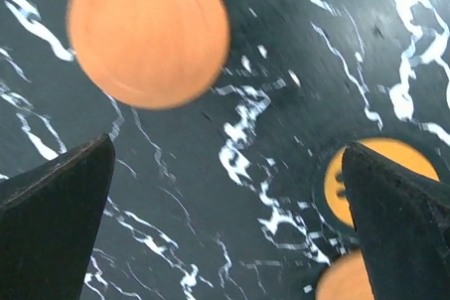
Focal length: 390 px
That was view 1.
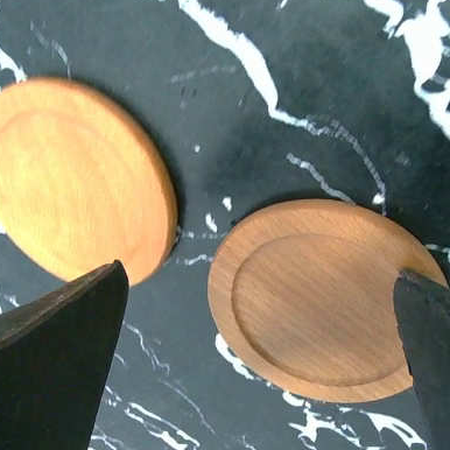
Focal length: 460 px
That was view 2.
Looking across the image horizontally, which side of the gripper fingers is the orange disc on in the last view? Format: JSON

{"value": "left"}

